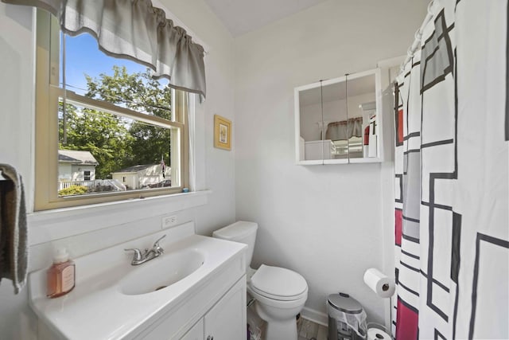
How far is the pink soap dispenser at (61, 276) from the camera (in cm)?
67.3
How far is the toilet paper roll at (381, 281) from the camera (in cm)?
112.1
